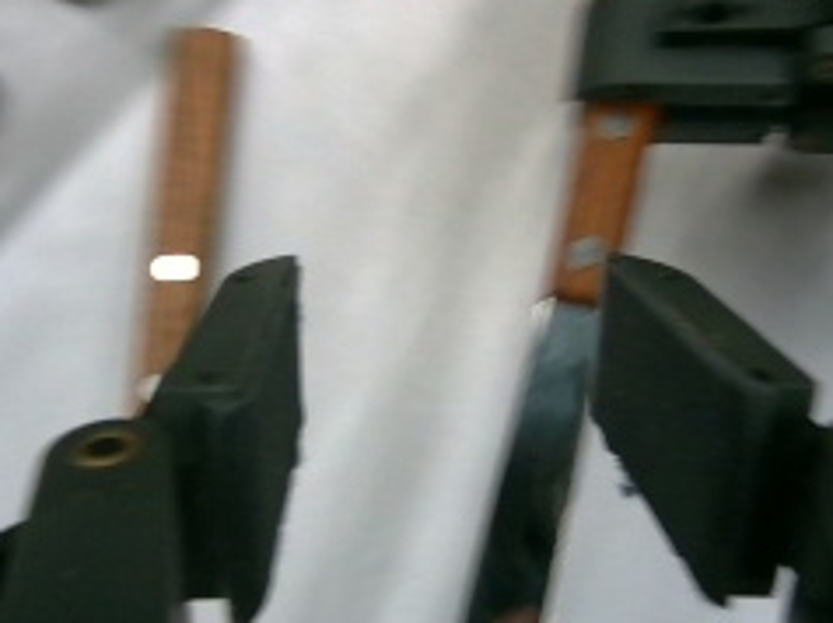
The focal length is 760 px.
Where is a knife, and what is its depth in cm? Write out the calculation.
Pixel: (204, 47)
Opposite edges: (159, 219), (215, 227)
Apparent size = √((215 − 159)² + (227 − 219)²) = 57 px
Actual size ≈ 1.3 cm
Depth = focal length × actual size / apparent size = 760 × 1.3 / 57 = 17.3 cm
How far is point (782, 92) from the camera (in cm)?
13.9
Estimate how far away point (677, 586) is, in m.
0.18
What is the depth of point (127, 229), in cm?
18.3
